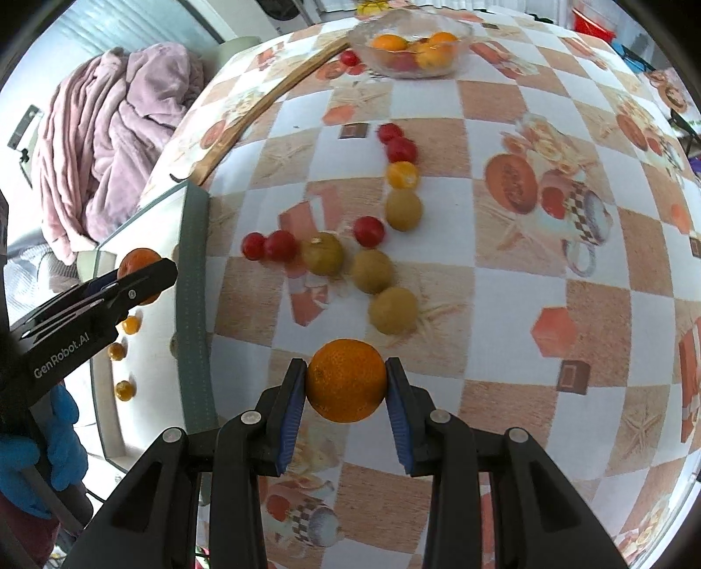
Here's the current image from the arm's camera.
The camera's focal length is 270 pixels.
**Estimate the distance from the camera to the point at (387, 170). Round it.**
7 inches

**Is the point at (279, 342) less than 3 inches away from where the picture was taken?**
no

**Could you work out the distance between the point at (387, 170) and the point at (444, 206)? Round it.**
2 inches

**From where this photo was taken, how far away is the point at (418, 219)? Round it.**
6 inches

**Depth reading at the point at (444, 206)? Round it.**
6 inches

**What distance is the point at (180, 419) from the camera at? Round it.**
8 inches

